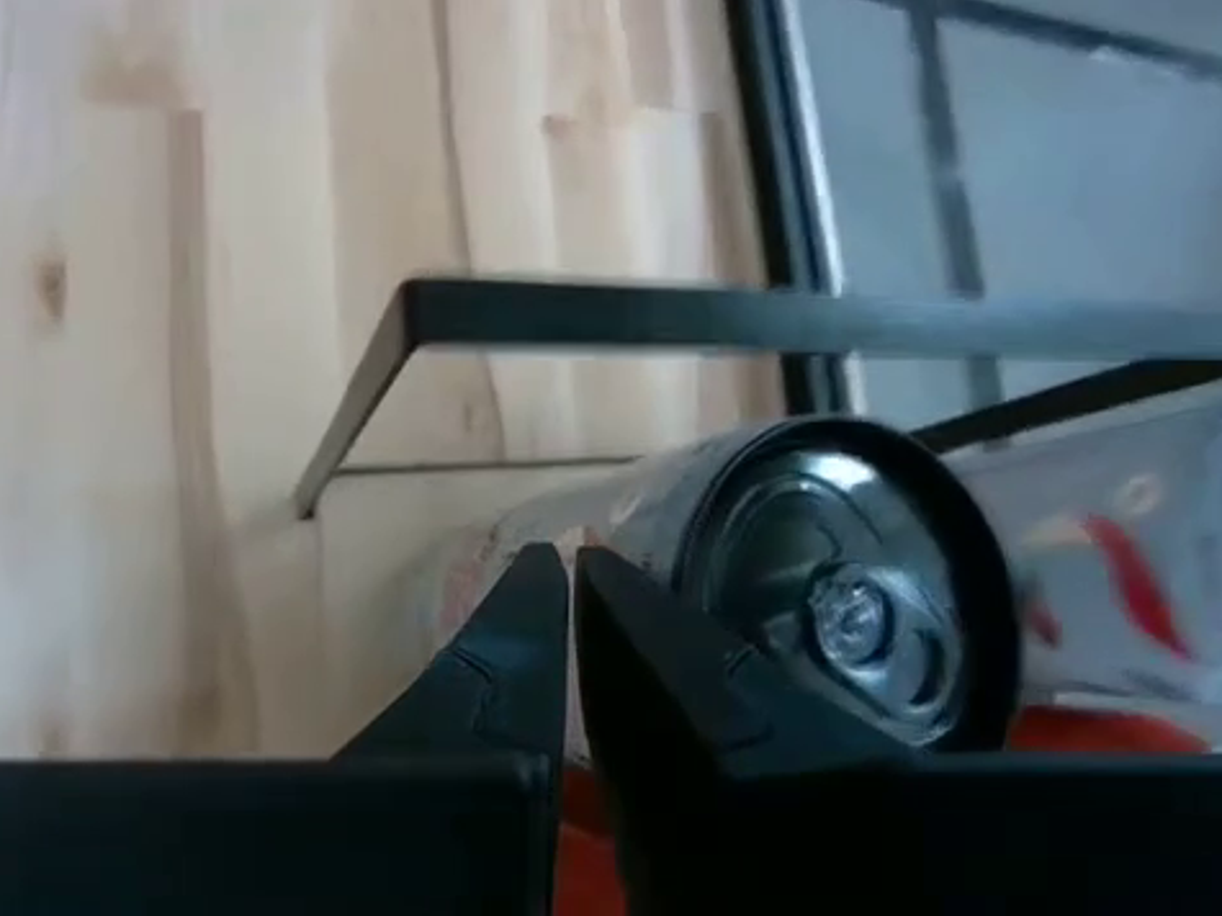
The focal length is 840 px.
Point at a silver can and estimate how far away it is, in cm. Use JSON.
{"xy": [1161, 515], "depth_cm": 14.8}
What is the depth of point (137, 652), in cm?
25.7
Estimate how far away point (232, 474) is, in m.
0.276
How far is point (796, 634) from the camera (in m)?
0.125
